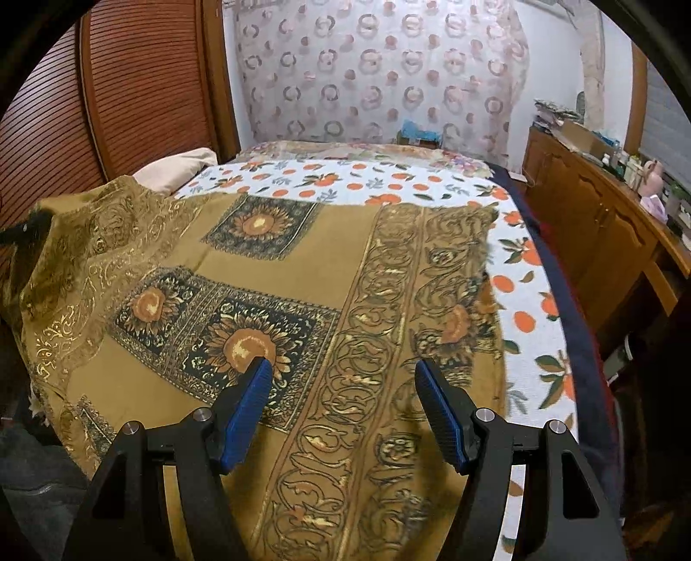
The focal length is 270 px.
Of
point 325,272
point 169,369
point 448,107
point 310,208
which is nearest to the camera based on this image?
point 169,369

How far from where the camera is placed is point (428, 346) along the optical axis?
17.3cm

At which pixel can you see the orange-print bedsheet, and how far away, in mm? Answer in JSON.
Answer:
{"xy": [354, 181], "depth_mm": 365}

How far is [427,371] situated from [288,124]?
2.38 m

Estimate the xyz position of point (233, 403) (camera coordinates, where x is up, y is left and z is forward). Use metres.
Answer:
(-0.036, 0.037, 0.081)

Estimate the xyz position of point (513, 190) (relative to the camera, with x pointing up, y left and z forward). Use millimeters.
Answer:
(493, -780, 986)

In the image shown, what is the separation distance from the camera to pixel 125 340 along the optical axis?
180 millimetres

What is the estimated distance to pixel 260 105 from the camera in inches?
70.50

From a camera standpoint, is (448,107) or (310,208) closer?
(310,208)

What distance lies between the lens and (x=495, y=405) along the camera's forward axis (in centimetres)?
13.9

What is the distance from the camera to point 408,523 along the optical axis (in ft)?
0.31

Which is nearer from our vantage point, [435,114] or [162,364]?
[162,364]

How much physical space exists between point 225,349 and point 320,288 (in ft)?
0.29

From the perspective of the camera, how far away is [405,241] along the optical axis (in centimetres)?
23.9

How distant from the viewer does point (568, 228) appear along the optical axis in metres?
1.09

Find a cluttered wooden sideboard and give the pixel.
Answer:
(605,215)

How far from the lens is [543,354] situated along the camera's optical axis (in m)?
0.17

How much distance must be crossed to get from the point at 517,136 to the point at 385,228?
2.17 metres

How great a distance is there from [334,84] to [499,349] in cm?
220.3

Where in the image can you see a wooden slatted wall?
[143,86]
